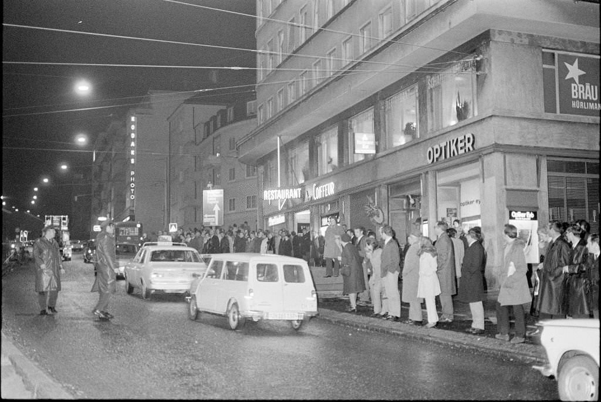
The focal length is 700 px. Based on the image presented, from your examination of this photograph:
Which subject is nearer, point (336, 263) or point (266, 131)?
point (336, 263)

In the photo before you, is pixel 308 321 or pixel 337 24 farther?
pixel 337 24

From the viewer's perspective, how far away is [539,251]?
71.5ft

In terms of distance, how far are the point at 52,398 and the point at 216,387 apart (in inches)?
74.6

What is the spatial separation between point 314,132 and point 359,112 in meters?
5.40

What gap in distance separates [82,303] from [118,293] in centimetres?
358

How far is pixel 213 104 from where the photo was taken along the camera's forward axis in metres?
77.8

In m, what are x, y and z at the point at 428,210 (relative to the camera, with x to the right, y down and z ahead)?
(4.57, 0.33, 25.09)

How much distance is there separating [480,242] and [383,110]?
16365mm

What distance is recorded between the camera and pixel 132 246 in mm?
33125

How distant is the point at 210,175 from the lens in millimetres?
67875

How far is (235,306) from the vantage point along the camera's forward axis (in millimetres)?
13859

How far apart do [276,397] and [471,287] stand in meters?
6.23

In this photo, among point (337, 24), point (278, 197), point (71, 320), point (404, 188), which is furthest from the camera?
point (278, 197)

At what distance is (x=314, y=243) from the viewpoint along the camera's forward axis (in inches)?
1236

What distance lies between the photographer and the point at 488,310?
55.1 ft

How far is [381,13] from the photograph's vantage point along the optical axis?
28.5m

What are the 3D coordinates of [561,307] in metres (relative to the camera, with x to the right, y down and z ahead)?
(4.33, 1.77, 11.70)

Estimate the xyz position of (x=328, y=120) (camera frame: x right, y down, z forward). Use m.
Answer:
(1.37, -3.95, 34.59)

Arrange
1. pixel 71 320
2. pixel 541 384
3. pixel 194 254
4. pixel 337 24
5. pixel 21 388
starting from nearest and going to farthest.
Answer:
pixel 21 388 < pixel 541 384 < pixel 71 320 < pixel 194 254 < pixel 337 24

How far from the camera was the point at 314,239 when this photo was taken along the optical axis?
31.8 meters

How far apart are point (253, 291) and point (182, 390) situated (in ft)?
19.3
